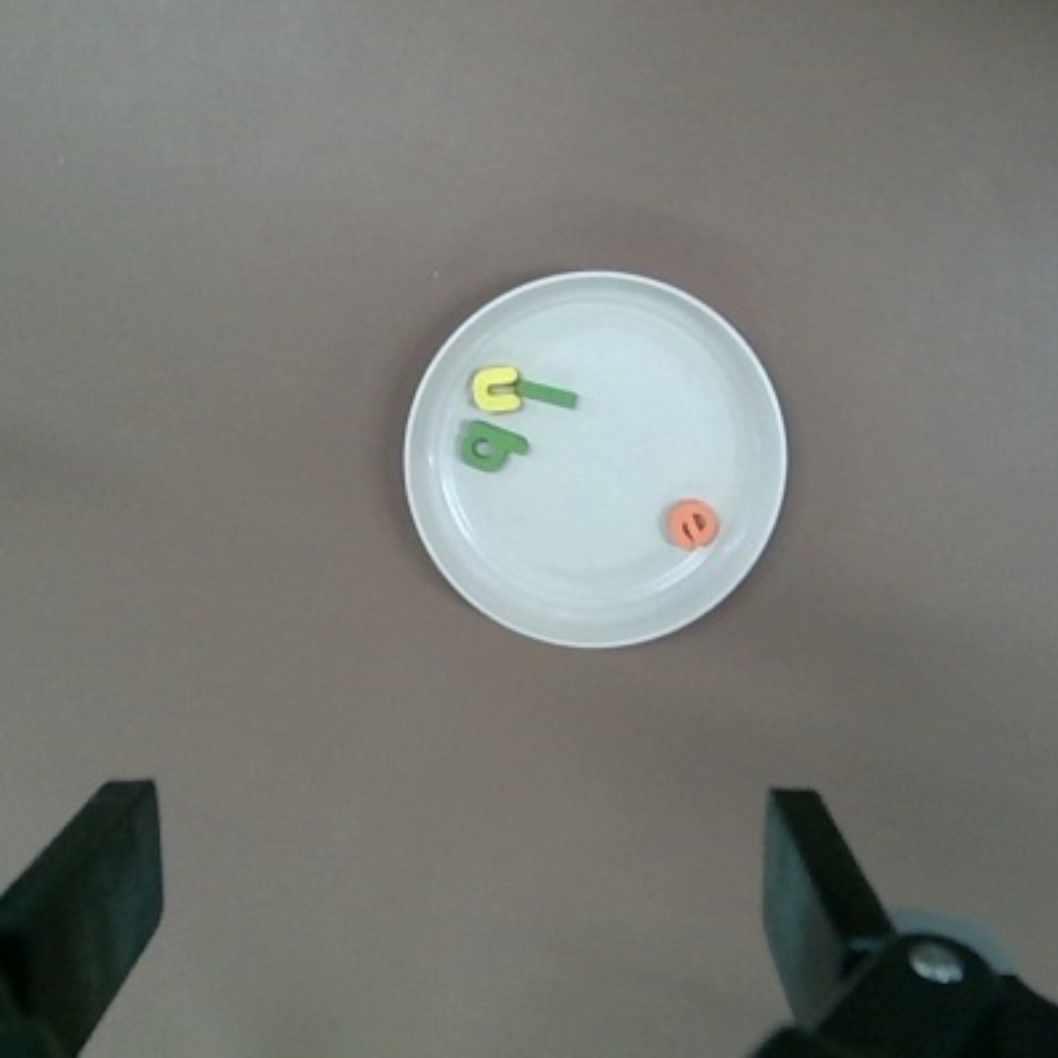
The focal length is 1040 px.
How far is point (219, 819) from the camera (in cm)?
59.7
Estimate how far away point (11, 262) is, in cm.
55.4
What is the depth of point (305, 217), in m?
0.545
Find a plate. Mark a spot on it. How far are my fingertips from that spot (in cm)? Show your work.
Where the fingertips would meet: at (471, 811), depth ≈ 16.4 cm
Plate: at (547, 536), depth ≈ 56.0 cm
Forward = object depth - fingertip depth = 56.0 - 16.4 = 39.6 cm
Right of the fingertips ≈ 1.5 cm
Down from the fingertips ≈ -0.5 cm
Distance = √(forward² + right² + down²) = √(39.6² + 1.5² + (-0.5)²) = 39.6 cm
